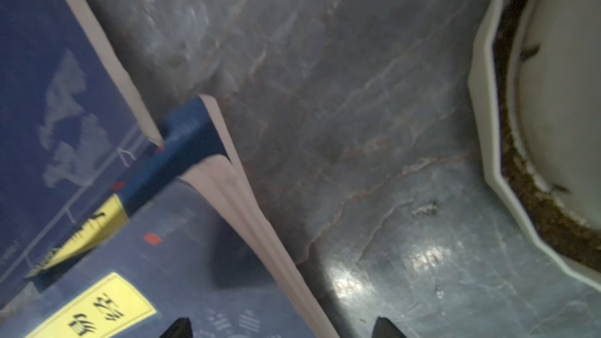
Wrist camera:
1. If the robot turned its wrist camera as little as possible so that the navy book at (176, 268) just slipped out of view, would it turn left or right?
Right
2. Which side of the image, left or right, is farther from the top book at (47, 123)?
Right
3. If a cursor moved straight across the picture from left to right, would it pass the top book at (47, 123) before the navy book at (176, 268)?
Yes
